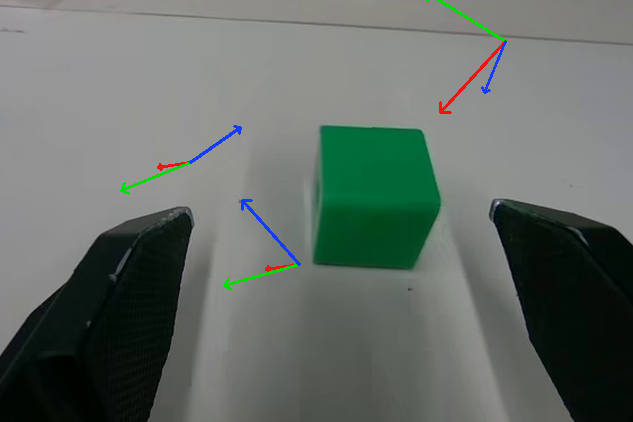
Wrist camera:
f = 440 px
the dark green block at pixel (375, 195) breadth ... 0.027 m.
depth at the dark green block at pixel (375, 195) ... 0.097 m.
